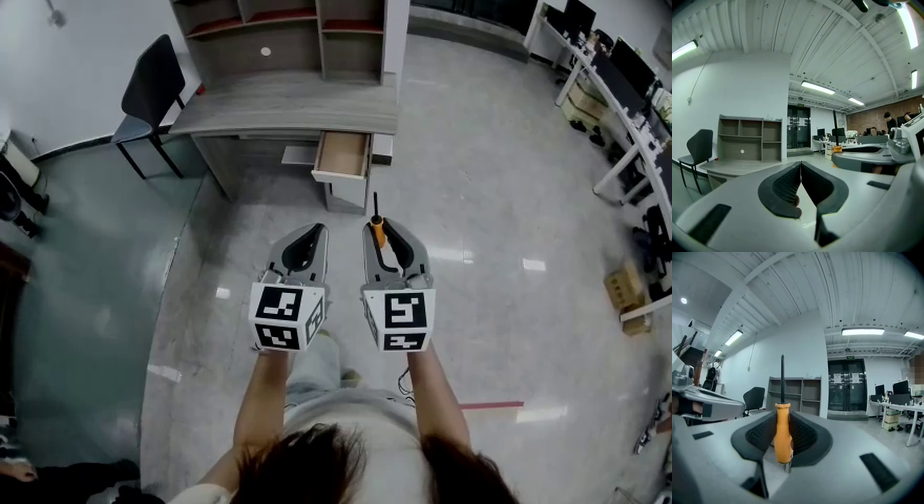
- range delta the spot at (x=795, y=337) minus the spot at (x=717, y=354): -87 centimetres
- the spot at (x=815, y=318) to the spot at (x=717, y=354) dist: 440 centimetres
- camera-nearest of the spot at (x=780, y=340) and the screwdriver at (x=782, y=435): The screwdriver at (x=782, y=435)
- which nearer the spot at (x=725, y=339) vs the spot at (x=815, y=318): The spot at (x=815, y=318)
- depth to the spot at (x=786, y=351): 139 centimetres
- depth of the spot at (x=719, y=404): 6 centimetres
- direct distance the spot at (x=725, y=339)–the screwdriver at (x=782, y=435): 374 centimetres
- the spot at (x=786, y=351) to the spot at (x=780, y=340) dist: 37 centimetres
